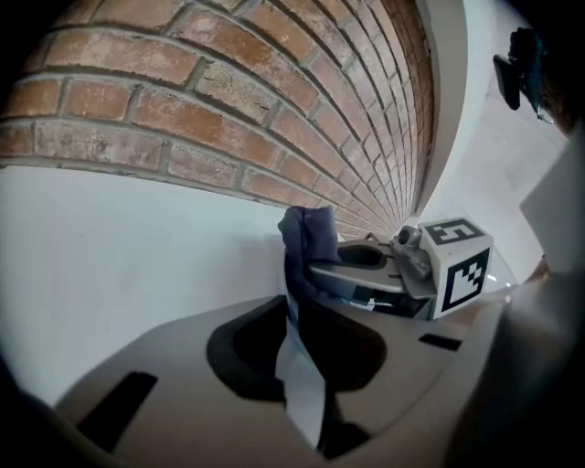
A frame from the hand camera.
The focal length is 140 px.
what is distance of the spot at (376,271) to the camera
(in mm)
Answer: about 122 mm
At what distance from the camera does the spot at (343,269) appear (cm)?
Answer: about 13.0 cm
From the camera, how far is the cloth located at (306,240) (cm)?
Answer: about 14.7 cm
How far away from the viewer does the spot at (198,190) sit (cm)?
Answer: about 20.0 cm
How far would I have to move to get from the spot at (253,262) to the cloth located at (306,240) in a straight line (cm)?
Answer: about 8.1 cm
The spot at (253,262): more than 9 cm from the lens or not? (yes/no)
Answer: yes
